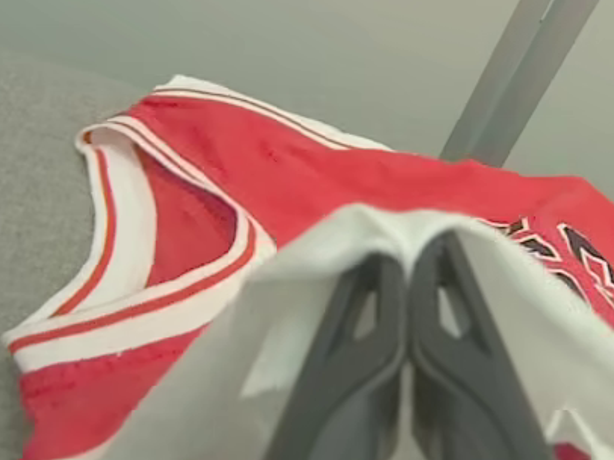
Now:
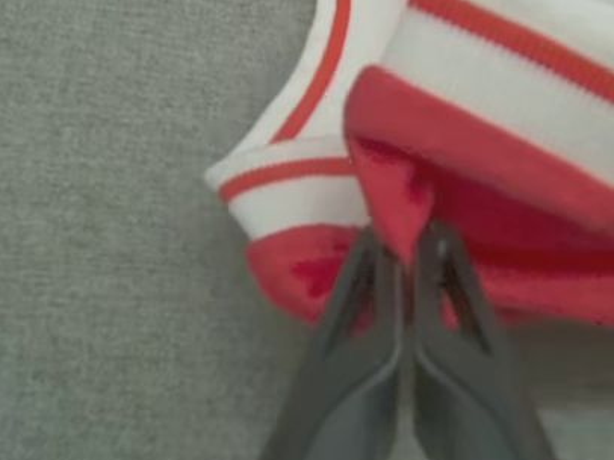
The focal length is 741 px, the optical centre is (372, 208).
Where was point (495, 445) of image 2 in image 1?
on the gripper
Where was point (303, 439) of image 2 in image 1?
on the gripper
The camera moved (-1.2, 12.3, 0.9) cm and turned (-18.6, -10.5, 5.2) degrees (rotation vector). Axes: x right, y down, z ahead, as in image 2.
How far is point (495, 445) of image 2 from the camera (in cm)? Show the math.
Same point in image 1: it moves with the camera, so can't triangulate
Depth by eye ~ 7.0 cm
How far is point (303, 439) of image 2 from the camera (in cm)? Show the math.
Same point in image 1: it moves with the camera, so can't triangulate
Depth by eye ~ 6.9 cm
